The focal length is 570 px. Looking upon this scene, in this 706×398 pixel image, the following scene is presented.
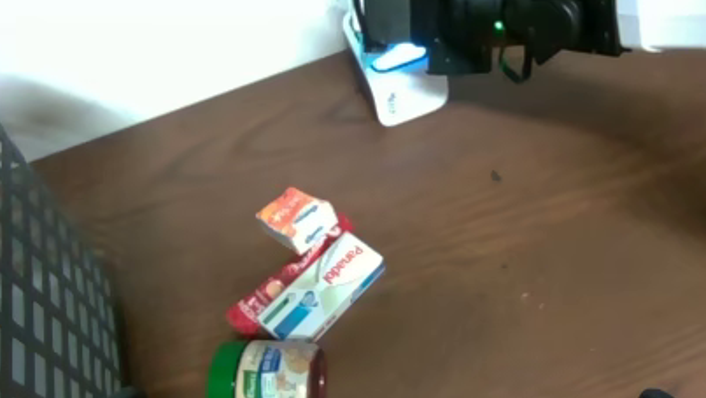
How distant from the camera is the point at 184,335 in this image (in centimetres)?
55.2

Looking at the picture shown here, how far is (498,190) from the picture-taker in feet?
1.967

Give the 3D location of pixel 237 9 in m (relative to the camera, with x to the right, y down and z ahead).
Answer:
(-0.131, -0.215, 0.665)

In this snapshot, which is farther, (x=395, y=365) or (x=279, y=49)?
(x=279, y=49)

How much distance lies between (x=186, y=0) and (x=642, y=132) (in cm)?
52.2

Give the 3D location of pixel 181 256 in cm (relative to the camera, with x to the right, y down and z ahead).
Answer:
(-17.9, 6.1, 60.5)

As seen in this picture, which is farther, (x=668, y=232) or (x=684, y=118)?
(x=684, y=118)

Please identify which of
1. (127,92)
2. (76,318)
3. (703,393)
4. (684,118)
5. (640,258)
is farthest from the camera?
(127,92)

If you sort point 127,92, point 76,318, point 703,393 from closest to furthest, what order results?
point 76,318 < point 703,393 < point 127,92

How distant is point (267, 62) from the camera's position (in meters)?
0.732

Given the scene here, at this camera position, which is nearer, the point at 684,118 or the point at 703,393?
the point at 703,393

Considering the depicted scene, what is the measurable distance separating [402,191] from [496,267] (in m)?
0.132

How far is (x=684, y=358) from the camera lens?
473mm

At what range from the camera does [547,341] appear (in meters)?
0.500

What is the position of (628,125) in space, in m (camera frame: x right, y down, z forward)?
(0.311, -0.083, 0.626)

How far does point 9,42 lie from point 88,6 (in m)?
0.089

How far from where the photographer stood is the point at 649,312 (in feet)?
1.644

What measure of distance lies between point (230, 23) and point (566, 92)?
403mm

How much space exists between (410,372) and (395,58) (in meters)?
0.335

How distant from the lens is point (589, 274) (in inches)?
20.90

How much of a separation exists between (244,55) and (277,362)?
40.7 cm

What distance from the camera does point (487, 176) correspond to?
0.612m

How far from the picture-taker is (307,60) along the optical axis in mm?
751
